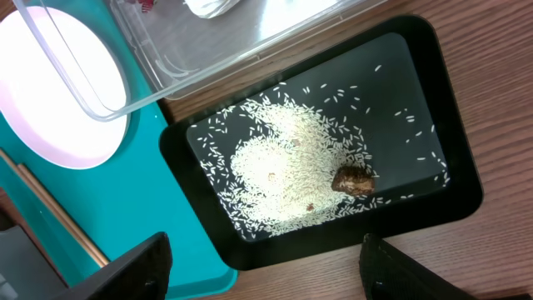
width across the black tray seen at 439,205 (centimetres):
27.5
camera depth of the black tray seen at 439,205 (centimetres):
27.0
